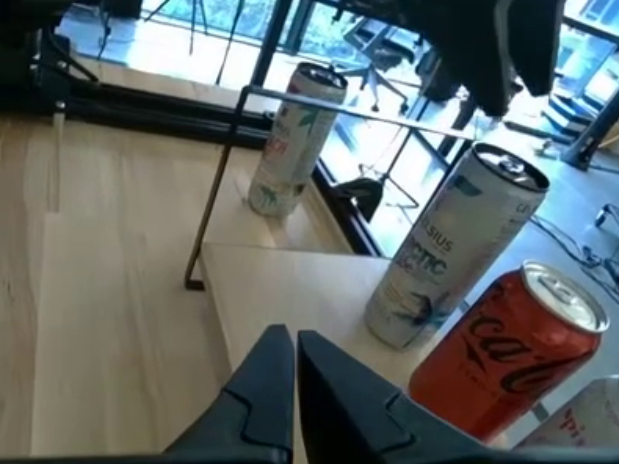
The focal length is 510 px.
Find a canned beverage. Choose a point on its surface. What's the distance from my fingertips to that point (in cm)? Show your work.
Where the fingertips would meet: at (306, 348), depth ~ 10.9 cm
Canned beverage: at (489, 198), depth ~ 30.7 cm
Forward = object depth - fingertip depth = 30.7 - 10.9 = 19.8 cm
Right of the fingertips ~ 13.0 cm
Down from the fingertips ~ -5.7 cm
Total distance = sqrt(forward**2 + right**2 + down**2) = sqrt(19.8**2 + 13.0**2 + (-5.7)**2) = 24.4 cm
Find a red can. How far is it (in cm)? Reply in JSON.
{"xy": [521, 340], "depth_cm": 27.7}
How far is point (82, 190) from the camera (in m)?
0.493
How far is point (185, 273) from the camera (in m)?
0.446
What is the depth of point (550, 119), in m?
4.484
